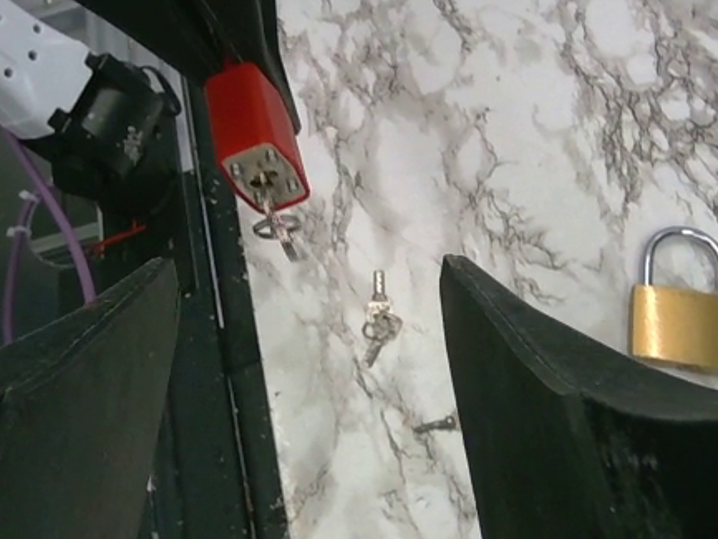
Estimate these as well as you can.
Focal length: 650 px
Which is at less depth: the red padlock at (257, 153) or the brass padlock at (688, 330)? the red padlock
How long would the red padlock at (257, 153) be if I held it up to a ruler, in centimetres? 4.2 centimetres
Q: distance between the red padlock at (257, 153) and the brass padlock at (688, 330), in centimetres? 36.5 centimetres
